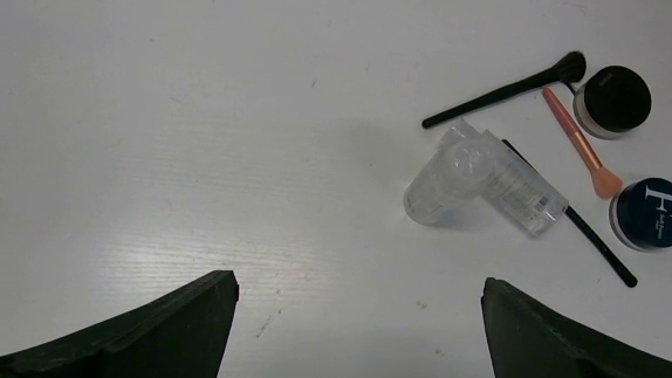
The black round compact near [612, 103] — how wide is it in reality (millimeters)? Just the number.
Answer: 68
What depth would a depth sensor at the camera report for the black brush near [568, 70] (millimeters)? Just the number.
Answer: 432
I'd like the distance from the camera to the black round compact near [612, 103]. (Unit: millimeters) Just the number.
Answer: 411
